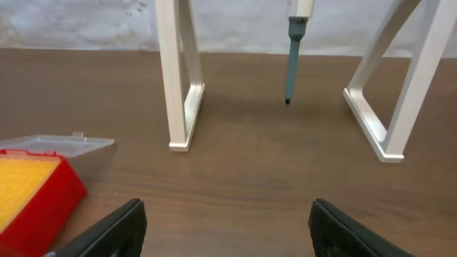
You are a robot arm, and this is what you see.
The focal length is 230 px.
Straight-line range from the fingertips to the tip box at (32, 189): 21.9 centimeters.
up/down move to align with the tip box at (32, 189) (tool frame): 7.9 centimeters down.
